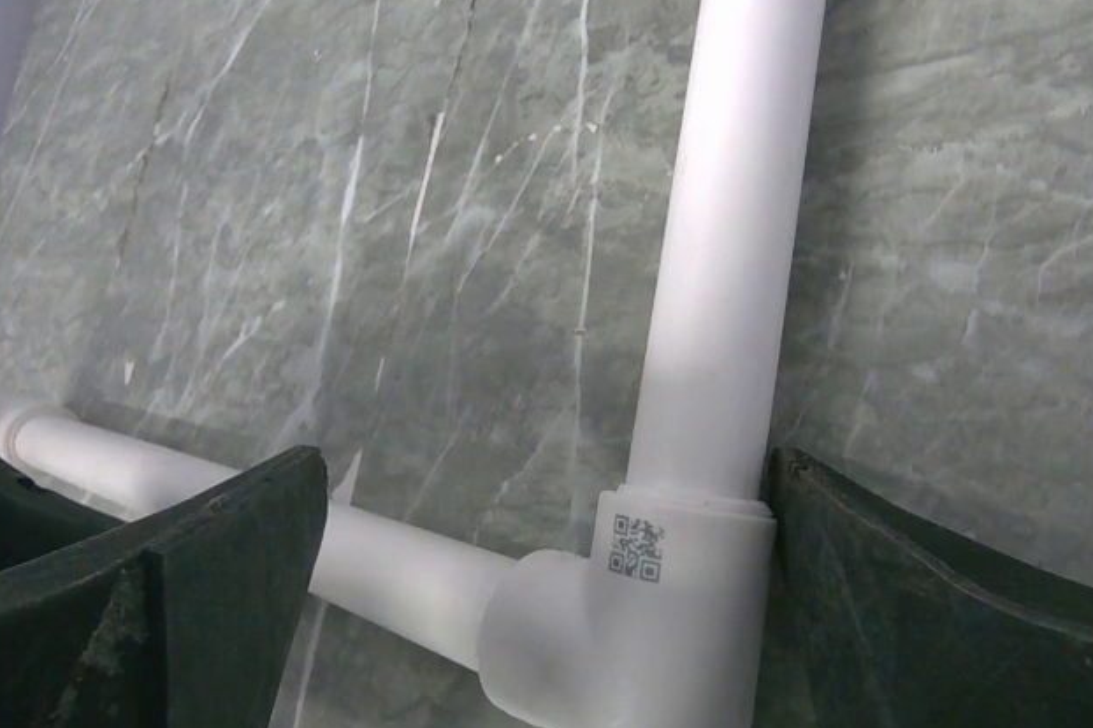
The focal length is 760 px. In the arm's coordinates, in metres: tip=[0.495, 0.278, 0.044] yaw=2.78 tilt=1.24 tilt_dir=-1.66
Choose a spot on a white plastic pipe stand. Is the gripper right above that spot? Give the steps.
White plastic pipe stand: at (619, 635)
Where the gripper would land: (637, 482)
Error right in the image ≈ 0.017 m (measured in the arm's xy plane; from this camera angle, the point appears left of the landing spot)
Error up in the image ≈ -0.031 m
Image right, in the arm's axes = (cos(yaw), sin(yaw)) = (cos(2.78), sin(2.78)) = (-0.935, 0.354)
Image up, in the arm's axes = (-sin(yaw), cos(yaw)) = (-0.354, -0.935)
Move = error right × image right + error up × image up = 0.017 × (-0.935, 0.354) + (-0.031) × (-0.354, -0.935) = (-0.005, 0.035) m
Target = tip + move = (0.495, 0.278) + (-0.005, 0.035) = (0.490, 0.313) m
Distance to move = √((-0.005)² + 0.035²) = 0.035 m
Lined up (within 0.02 m)? 0.035 ≥ 0.02, so no
